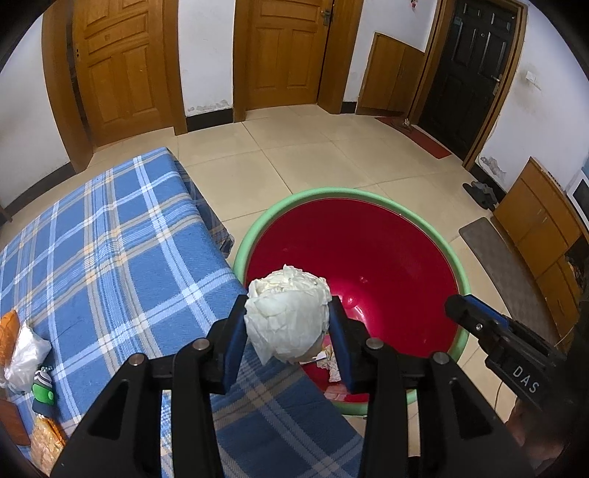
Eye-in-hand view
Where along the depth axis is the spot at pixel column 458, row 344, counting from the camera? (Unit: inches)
It's about 5.9 in away.
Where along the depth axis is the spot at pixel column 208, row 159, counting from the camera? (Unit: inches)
It's about 46.5 in away.
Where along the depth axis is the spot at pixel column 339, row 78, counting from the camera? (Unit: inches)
It's about 60.2 in away.
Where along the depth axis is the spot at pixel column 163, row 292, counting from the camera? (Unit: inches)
It's about 5.8 in away.
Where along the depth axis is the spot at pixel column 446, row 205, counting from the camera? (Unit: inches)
It's about 46.3 in away.
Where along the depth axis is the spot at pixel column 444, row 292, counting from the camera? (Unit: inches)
It's about 8.3 in away.
